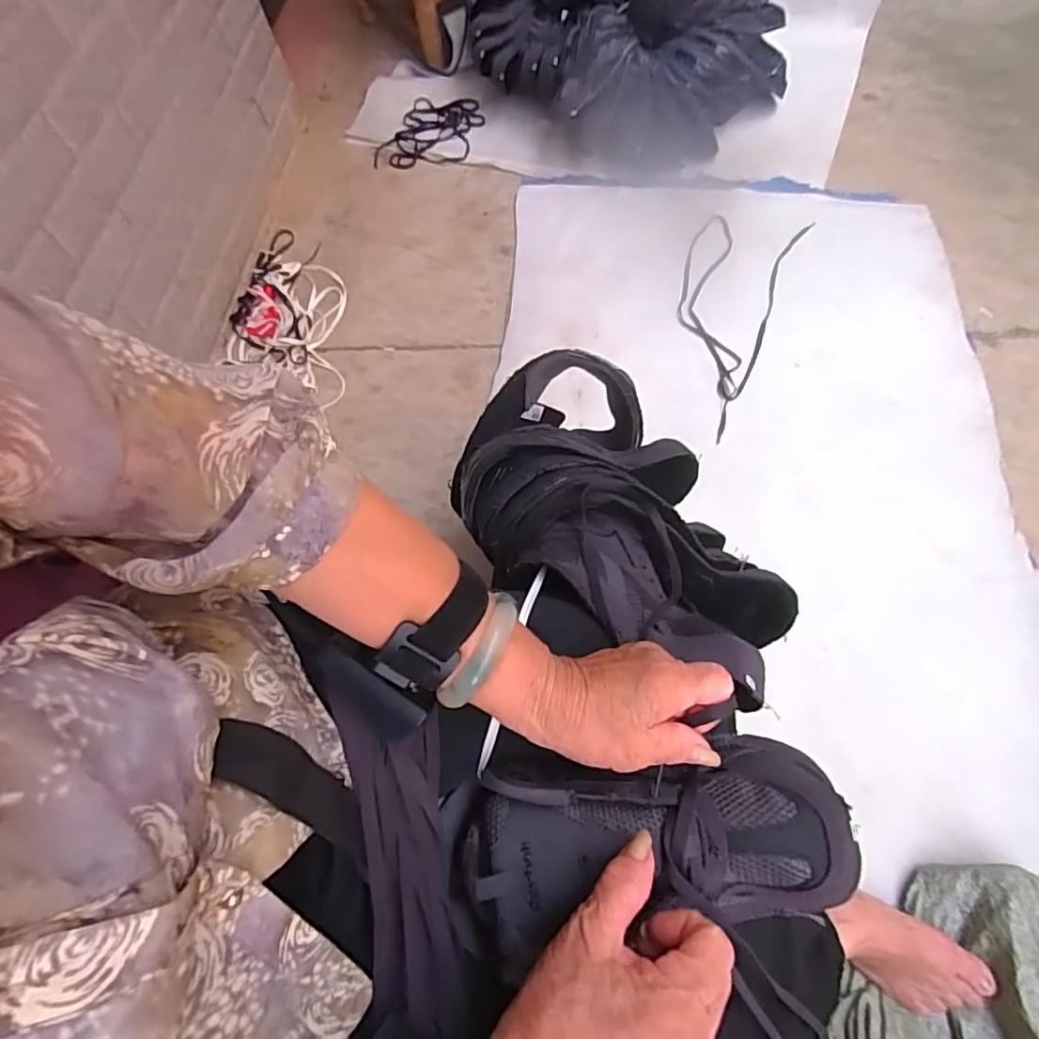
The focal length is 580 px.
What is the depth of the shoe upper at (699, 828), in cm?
33.8
